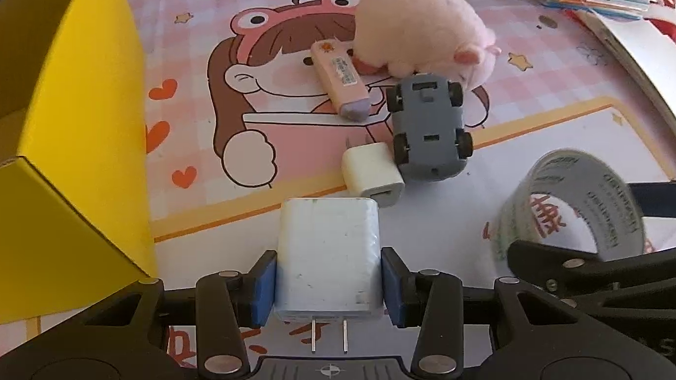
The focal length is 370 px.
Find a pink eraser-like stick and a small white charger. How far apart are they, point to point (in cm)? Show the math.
Pink eraser-like stick: at (338, 78), depth ≈ 25.0 cm
Small white charger: at (373, 174), depth ≈ 19.4 cm
Offset across the image ≈ 6.8 cm
Depth offset = 25.0 − 19.4 = 5.6 cm
Total distance = √(offset across the image² + depth offset²) = √(6.8² + 5.6²) = 8.8 cm
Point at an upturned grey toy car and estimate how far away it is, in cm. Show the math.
Location: (429, 130)
Edges: (423, 73), (437, 181)
Apparent span = √((437 − 423)² + (181 − 73)²) = 109 px
Actual span ≈ 6.2 cm
Depth = focal length × actual span ÷ apparent span = 370 × 6.2 ÷ 109 = 21.0 cm
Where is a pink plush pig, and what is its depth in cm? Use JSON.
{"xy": [419, 27], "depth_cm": 22.8}
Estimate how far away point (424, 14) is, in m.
0.224
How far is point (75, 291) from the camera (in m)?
0.148
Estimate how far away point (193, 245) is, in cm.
19.3
